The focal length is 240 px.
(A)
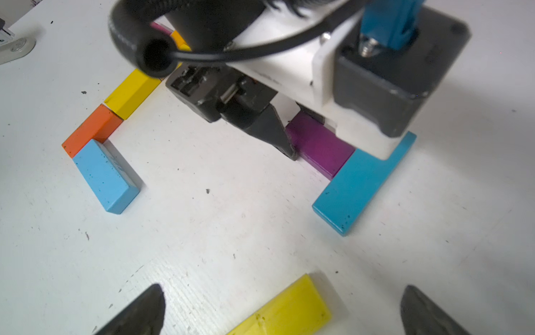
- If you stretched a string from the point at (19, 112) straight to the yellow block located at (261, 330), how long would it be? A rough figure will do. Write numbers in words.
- Forty-three centimetres
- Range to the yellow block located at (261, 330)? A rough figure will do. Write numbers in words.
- Sixteen centimetres
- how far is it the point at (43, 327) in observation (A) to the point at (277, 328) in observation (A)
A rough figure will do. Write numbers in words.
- Twenty-one centimetres
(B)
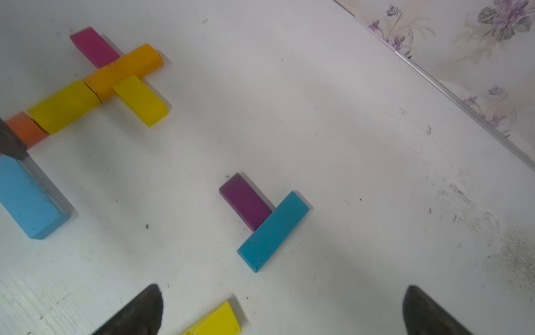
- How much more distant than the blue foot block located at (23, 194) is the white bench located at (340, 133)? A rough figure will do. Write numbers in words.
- Twelve centimetres
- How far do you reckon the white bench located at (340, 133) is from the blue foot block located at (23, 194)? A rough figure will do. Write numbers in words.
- Thirty-seven centimetres
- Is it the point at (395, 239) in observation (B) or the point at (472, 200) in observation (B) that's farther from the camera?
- The point at (472, 200) in observation (B)
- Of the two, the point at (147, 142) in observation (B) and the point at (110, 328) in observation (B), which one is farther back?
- The point at (147, 142) in observation (B)
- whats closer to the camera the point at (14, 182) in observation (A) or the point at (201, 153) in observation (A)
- The point at (201, 153) in observation (A)
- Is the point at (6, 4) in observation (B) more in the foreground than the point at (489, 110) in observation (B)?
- Yes
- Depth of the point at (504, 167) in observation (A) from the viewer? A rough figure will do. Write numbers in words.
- Seventeen centimetres
